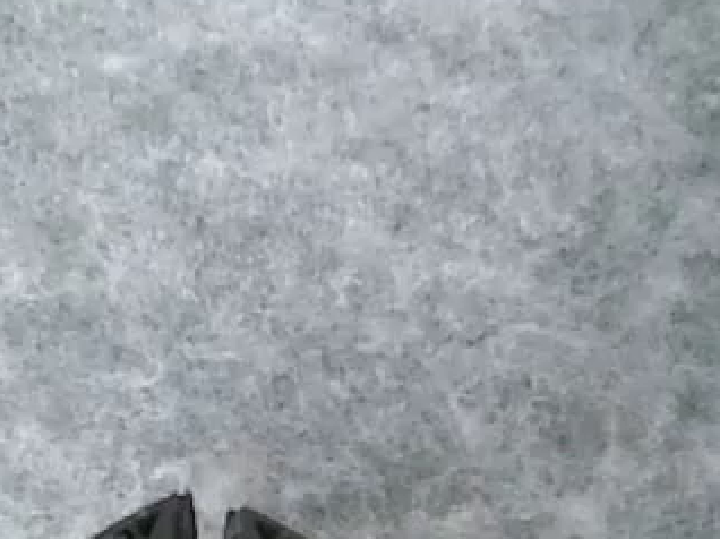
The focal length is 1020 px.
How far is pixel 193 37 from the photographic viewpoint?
14.6 centimetres

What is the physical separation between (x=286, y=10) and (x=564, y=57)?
0.040m

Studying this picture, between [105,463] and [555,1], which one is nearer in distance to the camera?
[105,463]

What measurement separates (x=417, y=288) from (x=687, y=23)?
0.055 meters

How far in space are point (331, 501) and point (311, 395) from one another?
0.57 inches

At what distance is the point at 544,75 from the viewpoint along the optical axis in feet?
0.492

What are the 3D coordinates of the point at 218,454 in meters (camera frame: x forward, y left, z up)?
(0.134, 0.019, -0.025)

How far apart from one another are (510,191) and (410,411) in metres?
0.034

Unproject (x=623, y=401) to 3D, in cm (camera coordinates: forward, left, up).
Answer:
(14.1, -3.6, -1.8)

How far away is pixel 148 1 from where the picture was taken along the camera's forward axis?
0.146 m

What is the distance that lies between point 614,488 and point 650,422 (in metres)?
0.010

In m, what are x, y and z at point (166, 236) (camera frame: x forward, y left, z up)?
(0.139, 0.027, 0.005)

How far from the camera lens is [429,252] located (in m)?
0.143

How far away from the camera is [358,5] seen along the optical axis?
0.149 meters

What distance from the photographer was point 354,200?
0.470ft

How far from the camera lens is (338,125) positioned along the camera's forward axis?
145 millimetres

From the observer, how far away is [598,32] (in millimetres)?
152

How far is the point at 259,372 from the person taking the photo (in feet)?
0.449
